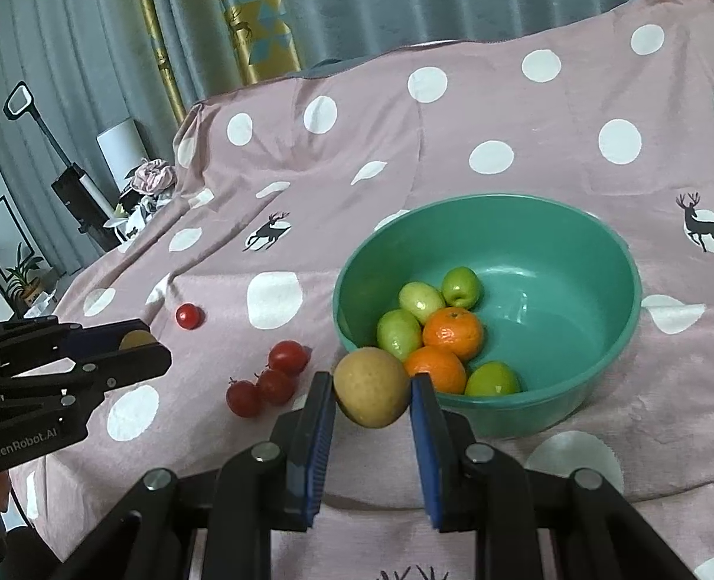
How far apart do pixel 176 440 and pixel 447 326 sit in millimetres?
245

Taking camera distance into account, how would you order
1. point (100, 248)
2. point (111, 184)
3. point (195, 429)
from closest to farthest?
1. point (195, 429)
2. point (111, 184)
3. point (100, 248)

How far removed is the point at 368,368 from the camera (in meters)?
0.111

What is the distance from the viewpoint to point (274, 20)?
873 millimetres

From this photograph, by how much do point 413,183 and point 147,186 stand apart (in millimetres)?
703

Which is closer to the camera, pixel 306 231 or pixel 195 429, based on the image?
pixel 195 429

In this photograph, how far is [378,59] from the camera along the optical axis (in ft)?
1.838

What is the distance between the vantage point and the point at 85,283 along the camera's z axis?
538mm

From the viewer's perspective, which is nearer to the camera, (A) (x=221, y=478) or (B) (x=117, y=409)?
(A) (x=221, y=478)

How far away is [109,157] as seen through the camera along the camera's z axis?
3.479 ft

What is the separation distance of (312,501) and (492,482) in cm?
3.9

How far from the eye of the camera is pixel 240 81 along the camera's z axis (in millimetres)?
1047

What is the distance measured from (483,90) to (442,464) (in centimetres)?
59.1

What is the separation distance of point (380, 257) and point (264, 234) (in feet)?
0.913

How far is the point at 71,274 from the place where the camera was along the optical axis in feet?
6.186

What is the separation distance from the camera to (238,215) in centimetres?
58.8

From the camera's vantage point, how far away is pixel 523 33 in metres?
0.712

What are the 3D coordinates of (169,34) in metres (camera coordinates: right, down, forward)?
(-0.621, -0.825, 0.840)

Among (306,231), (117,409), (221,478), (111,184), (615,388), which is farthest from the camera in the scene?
(111,184)

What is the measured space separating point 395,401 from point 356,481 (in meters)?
0.127

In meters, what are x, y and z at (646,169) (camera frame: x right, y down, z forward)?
(0.391, -0.166, 0.354)

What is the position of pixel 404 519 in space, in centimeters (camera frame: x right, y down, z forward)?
(2.3, 11.9, 16.0)

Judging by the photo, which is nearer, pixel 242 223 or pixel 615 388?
pixel 615 388
